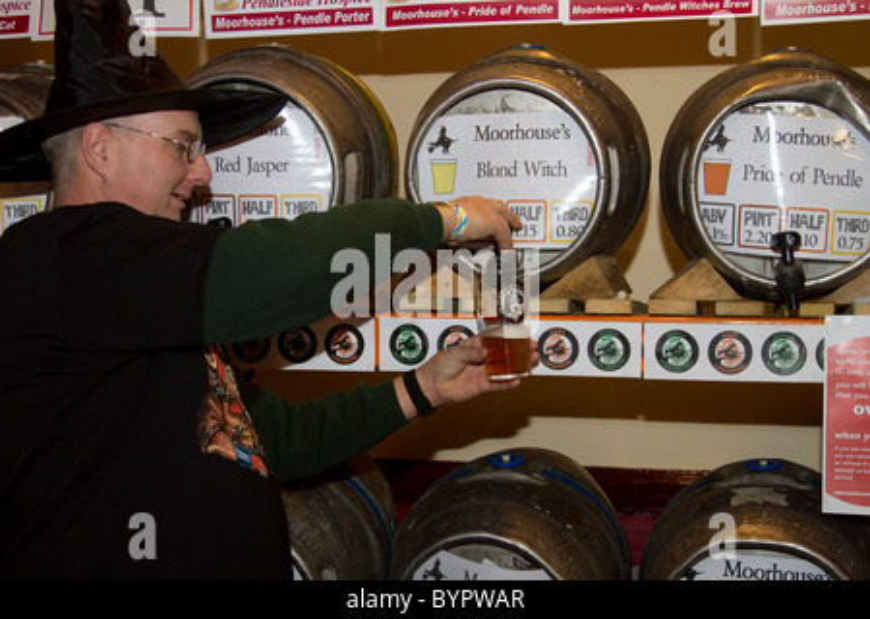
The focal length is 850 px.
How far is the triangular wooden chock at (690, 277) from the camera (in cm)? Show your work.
Opposite edges: (649, 297), (741, 297)
Real size ≈ 22.7 cm
Apparent size = 741 − 649 = 92 px
Distance = focal length × real size / apparent size = 850 × 22.7 / 92 = 209.7 cm
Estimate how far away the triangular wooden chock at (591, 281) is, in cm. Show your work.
Opposite edges: (540, 295), (631, 288)
Real size ≈ 23.0 cm
Apparent size = √((631 − 540)² + (295 − 288)²) = 91 px
Distance = focal length × real size / apparent size = 850 × 23.0 / 91 = 214.8 cm
